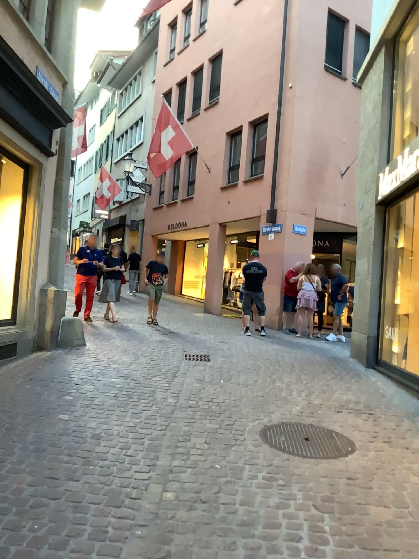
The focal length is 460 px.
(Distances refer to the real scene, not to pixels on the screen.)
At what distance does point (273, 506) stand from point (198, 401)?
1.92 m

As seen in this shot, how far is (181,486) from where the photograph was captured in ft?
8.77

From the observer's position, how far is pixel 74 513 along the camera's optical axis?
2311 millimetres

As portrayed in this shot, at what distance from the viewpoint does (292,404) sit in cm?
447

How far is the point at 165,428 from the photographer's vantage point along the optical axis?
3.61m

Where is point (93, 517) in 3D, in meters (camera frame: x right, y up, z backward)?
(-0.57, -1.21, -2.30)

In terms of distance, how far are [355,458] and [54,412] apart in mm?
2309

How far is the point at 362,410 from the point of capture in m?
4.38

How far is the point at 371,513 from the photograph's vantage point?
97.8 inches

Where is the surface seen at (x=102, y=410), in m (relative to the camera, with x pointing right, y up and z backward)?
(-0.89, -1.15, -3.88)

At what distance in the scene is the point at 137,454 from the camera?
308cm

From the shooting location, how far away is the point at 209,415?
3998 mm

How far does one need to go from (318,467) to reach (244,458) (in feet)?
1.61

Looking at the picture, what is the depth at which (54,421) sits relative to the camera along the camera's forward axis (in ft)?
11.5

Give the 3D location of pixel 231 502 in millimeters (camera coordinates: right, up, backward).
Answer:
(124, -1248, -2529)
